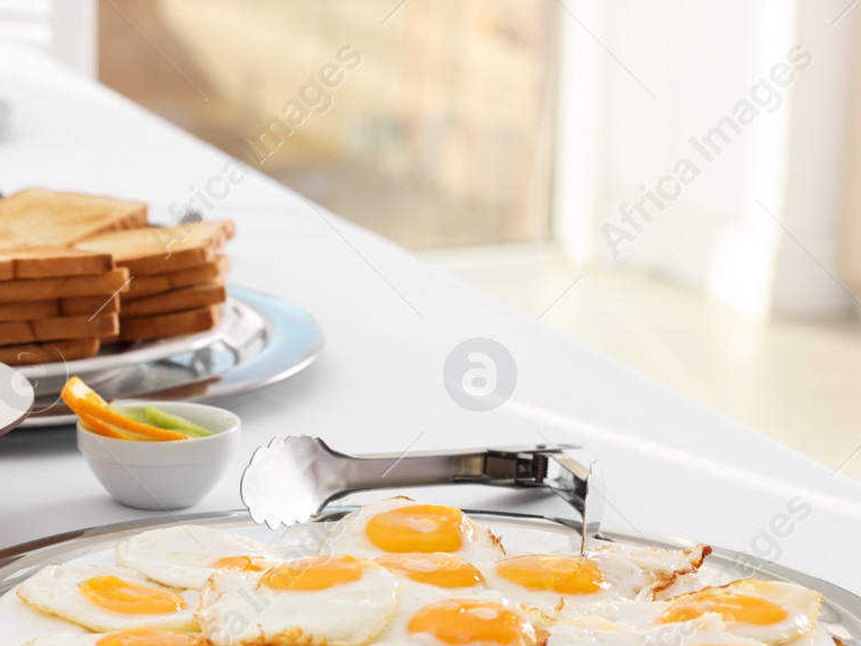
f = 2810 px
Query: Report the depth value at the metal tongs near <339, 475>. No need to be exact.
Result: approx. 56 in
